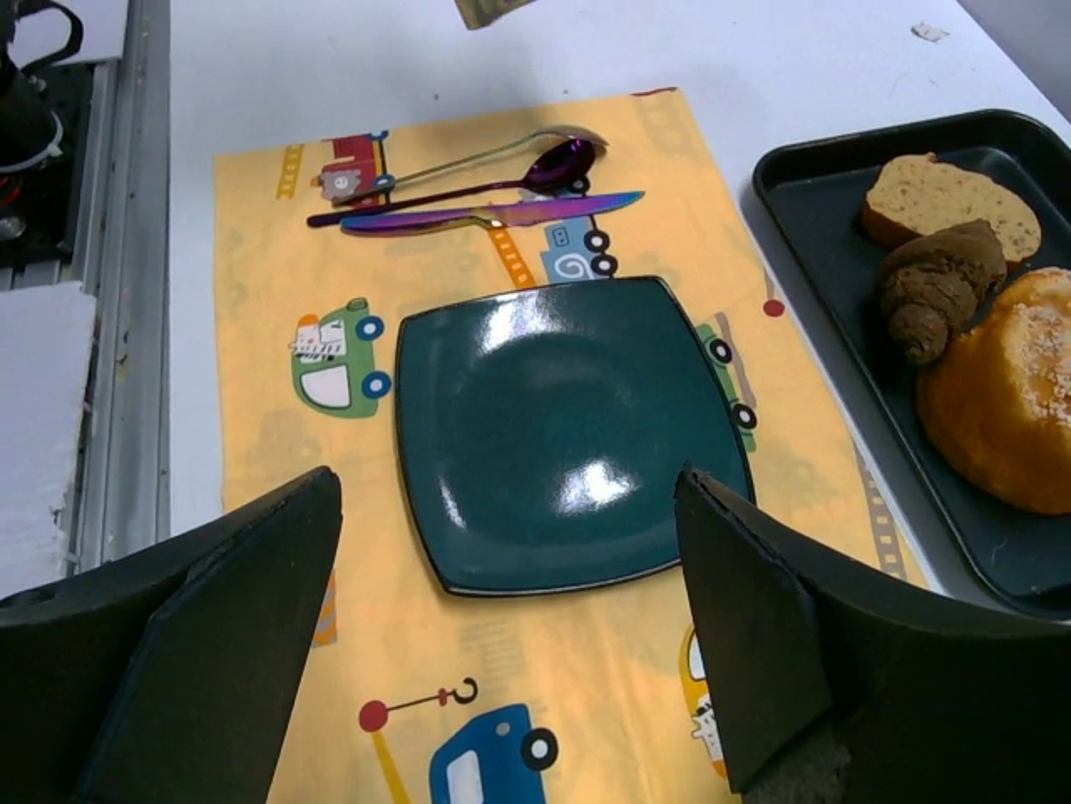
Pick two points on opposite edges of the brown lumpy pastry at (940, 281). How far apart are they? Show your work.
Physical size: about 5.9 cm
Edges: (915, 240), (967, 326)
Size in pixels = sqrt((967 - 915)^2 + (326 - 240)^2) = 100 px
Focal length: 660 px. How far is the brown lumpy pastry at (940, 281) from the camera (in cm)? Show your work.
Depth = focal length * physical size / size in pixels = 660 * 5.9 / 100 = 38.9 cm
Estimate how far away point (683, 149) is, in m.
0.499
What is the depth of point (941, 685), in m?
0.059
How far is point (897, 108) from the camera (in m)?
0.526
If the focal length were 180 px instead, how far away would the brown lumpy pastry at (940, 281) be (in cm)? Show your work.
Depth = focal length * physical size / size in pixels = 180 * 5.9 / 100 = 10.6 cm
